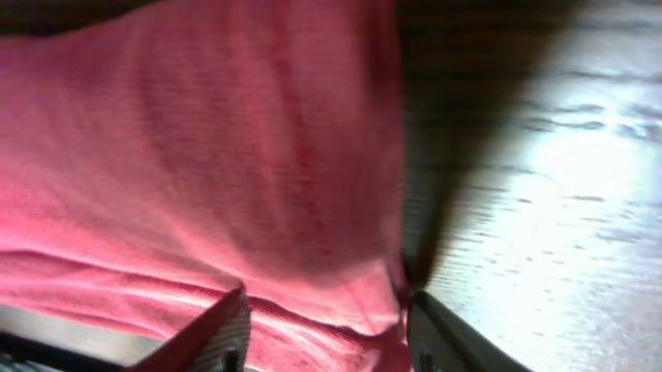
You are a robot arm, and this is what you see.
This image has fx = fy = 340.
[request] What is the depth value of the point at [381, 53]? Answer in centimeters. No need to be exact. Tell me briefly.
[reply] Depth: 5 cm.
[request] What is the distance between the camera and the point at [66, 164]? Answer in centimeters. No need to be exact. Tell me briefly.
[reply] The camera is 7 cm from the point at [66, 164].
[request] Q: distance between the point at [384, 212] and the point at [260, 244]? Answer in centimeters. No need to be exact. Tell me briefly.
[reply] About 3 cm.
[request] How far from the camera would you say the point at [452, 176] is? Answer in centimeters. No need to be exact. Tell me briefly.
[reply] That's 7 cm.
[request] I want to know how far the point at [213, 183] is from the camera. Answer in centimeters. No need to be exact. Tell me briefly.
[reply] 7 cm or so.
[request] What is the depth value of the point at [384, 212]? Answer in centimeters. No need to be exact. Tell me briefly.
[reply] Approximately 7 cm.
